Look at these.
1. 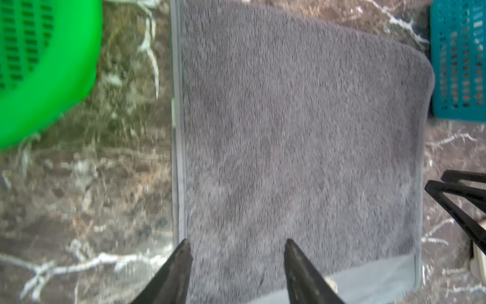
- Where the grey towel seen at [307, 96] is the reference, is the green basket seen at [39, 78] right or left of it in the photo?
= left
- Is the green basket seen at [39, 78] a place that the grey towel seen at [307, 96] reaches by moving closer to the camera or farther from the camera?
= closer
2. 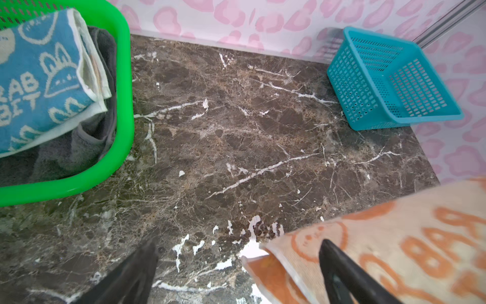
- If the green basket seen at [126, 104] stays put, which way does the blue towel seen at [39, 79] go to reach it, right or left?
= right
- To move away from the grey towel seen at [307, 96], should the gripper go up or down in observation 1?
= down
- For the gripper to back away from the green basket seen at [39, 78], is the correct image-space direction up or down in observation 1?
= down
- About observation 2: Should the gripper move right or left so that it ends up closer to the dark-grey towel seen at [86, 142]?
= left
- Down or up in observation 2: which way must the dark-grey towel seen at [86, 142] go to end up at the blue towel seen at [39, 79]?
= up
